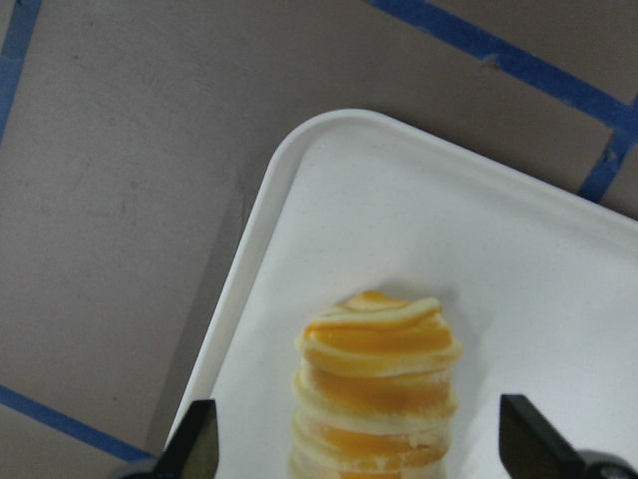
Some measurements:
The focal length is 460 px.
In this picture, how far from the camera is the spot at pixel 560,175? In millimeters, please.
The depth is 188 millimeters.
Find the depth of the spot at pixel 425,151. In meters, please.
Roughly 0.186 meters from the viewpoint.
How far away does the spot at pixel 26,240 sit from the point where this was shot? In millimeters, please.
That's 209 millimeters.
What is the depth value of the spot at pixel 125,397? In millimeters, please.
224 millimeters.
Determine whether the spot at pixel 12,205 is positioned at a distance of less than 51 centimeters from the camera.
yes
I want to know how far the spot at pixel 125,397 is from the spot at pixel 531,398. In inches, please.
Close to 7.5 inches.
